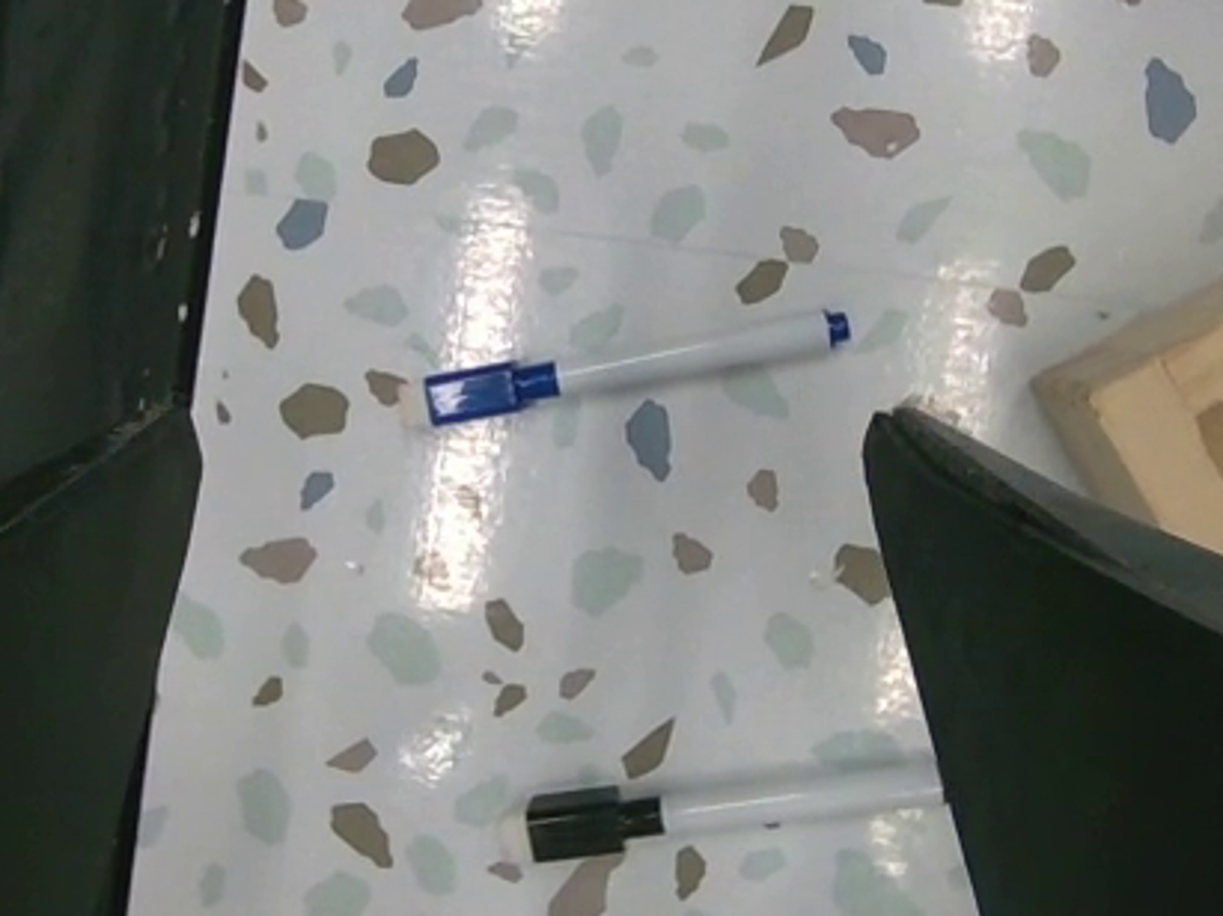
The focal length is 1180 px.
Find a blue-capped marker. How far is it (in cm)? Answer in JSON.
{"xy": [489, 391], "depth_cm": 29.2}
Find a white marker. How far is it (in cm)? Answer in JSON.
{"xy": [566, 822], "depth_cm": 28.5}
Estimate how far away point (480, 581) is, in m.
0.30
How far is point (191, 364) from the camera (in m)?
0.32
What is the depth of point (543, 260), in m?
0.30
